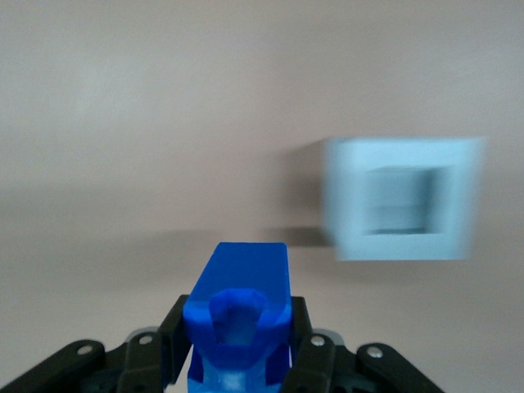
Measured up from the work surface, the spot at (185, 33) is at 0 millimeters.
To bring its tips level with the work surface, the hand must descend 167 millimeters.
